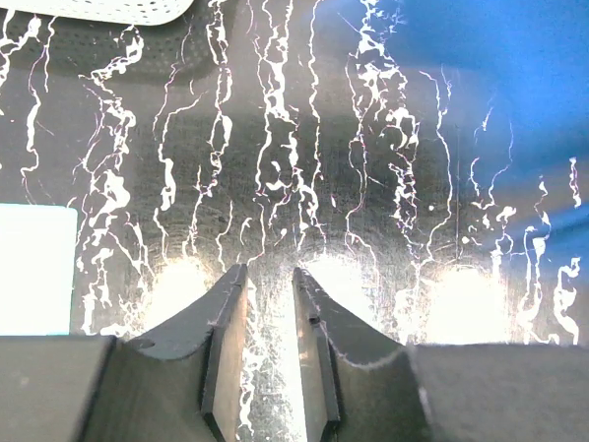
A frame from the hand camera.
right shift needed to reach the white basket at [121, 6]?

nope

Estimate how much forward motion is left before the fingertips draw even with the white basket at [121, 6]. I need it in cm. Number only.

29

